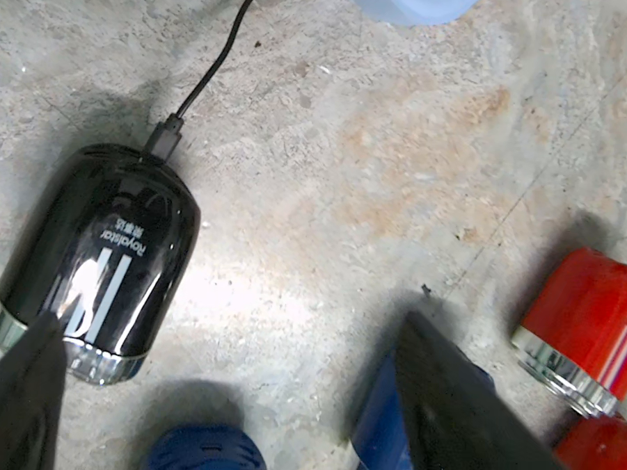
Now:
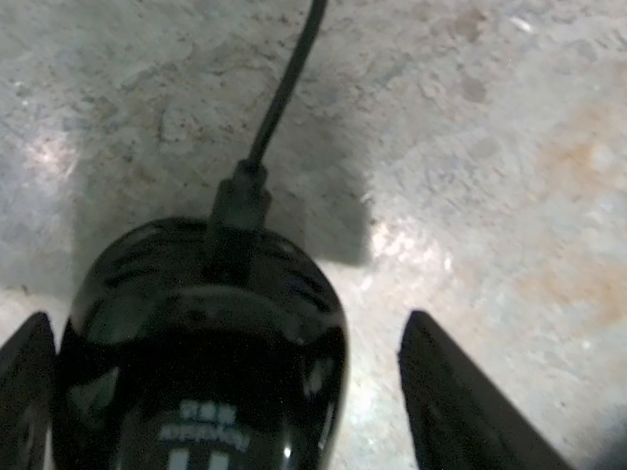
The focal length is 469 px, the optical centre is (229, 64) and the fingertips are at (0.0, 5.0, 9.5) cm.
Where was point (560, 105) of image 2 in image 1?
[345, 111]
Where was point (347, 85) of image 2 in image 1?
[245, 96]
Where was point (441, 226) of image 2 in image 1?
[293, 176]
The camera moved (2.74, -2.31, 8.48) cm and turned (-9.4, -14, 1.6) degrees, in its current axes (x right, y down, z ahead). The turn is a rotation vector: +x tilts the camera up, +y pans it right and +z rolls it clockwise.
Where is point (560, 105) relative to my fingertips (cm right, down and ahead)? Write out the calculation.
In image 1: (345, 111)
Lens distortion: small
Corrected for the turn = (345, 111) rotated by (9.4, 14, -1.6) degrees = (477, 29)
Disparity in x = 477 − 560 = -83 px
Pixels from centre = 477 − 229 = 248 px
Depth = (focal length × move right − pixels from centre × move ahead) ÷ disparity = (469 × 2.74 − 248 × 8.48) ÷ (-83) = (1285.06 − 2103.04) ÷ (-83) = -817.98 ÷ (-83) = 9.9 cm
Right of the camera = (x − centre x) × depth ÷ focal length = (560 − 229) × 9.9 ÷ 469 = 7.0 cm
Down from the camera = (y − centre y) × depth ÷ focal length = (105 − 64) × 9.9 ÷ 469 = 0.9 cm
From the fingertips = (right, down, depth) − fingertips = (7.0, 0.9, 9.9) − (0.0, 5.0, 9.5) = (7.0, -4.1, 0.4) cm
Between the fingers? no
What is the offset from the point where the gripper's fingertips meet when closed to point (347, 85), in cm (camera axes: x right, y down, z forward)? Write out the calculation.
In image 1: (245, 96)
Lens distortion: small
Corrected for the turn = (245, 96) rotated by (9.4, 14, -1.6) degrees = (363, 16)
Disparity in y = 16 − 85 = -69 px
Pixels from centre = 16 − 64 = -48 px
Depth = (focal length × move down − pixels from centre × move ahead) ÷ disparity = (469 × (-2.31) − (-48) × 8.48) ÷ (-69) = (-1083.39 − (-407.04)) ÷ (-69) = -676.35 ÷ (-69) = 9.8 cm
Right of the camera = (x − centre x) × depth ÷ focal length = (347 − 229) × 9.8 ÷ 469 = 2.5 cm
Down from the camera = (y − centre y) × depth ÷ focal length = (85 − 64) × 9.8 ÷ 469 = 0.4 cm
From the fingertips = (right, down, depth) − fingertips = (2.5, 0.4, 9.8) − (0.0, 5.0, 9.5) = (2.5, -4.6, 0.3) cm
Between the fingers? no
